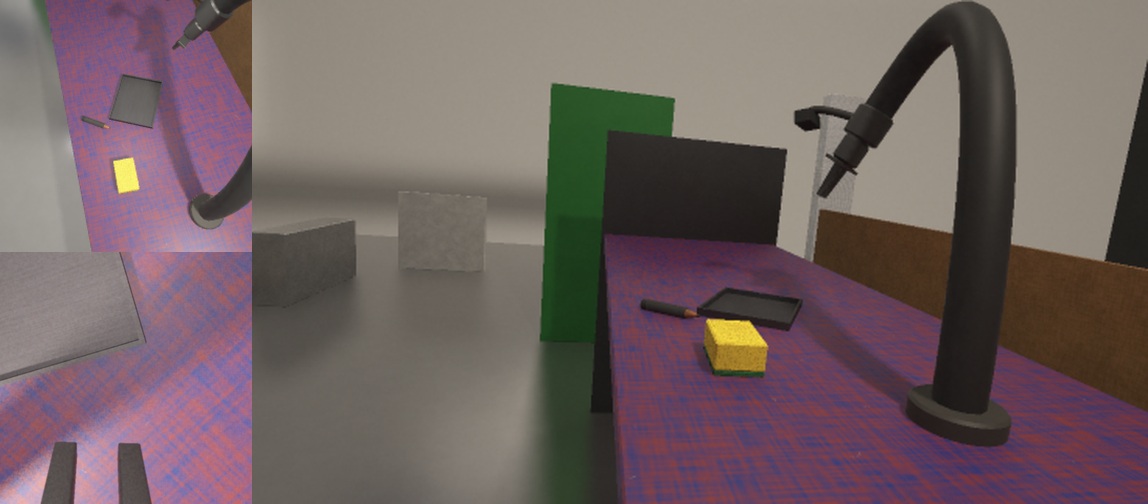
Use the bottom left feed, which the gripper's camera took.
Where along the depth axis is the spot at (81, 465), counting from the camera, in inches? Roughly 13.4 inches.
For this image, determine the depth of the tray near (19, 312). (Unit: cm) 31.5 centimetres.
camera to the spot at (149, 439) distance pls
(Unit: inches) Looks like 13.0 inches.
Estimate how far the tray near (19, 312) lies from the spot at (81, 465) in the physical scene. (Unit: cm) It's about 14.2 centimetres.
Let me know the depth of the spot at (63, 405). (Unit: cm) I'd estimate 33.1 centimetres.
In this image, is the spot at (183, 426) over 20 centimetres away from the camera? yes
